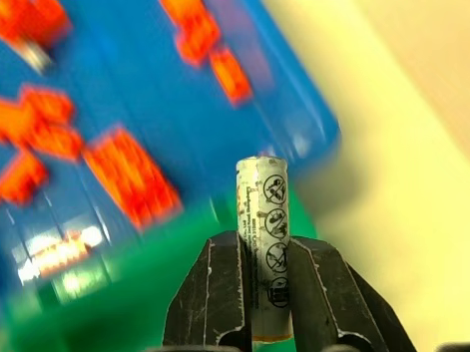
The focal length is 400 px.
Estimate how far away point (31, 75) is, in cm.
27.4
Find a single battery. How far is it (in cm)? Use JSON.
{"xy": [262, 239], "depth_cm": 10.1}
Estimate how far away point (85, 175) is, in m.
0.26
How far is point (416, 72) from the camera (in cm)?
28.5
